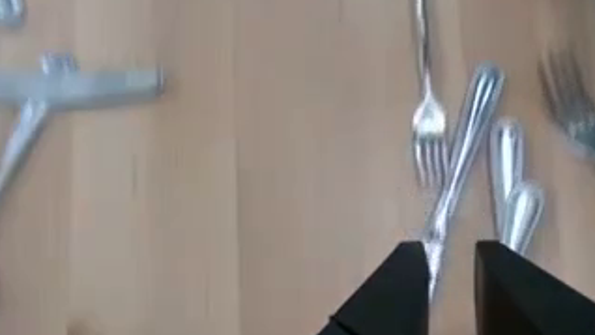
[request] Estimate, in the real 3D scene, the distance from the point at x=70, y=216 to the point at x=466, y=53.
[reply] About 25.1cm, straight-line.
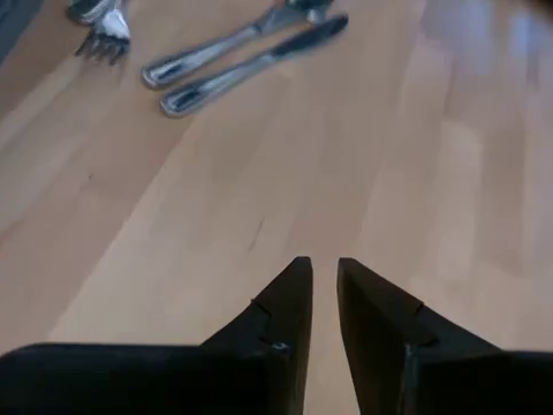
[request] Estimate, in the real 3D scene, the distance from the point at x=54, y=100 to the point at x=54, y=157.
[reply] About 4.2cm, straight-line.
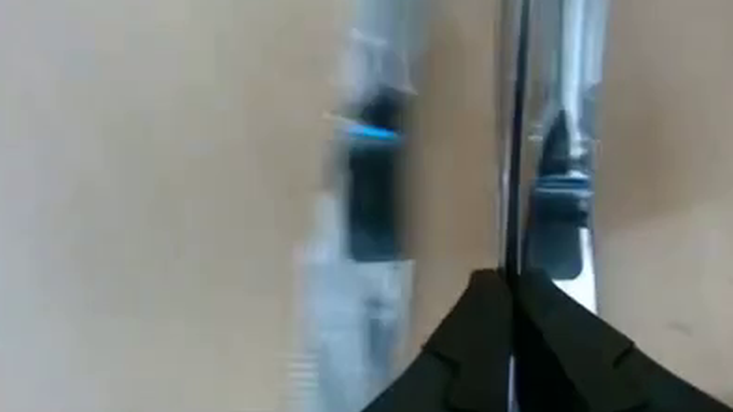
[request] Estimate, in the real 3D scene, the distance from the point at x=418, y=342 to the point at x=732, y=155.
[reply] About 7.6cm, straight-line.
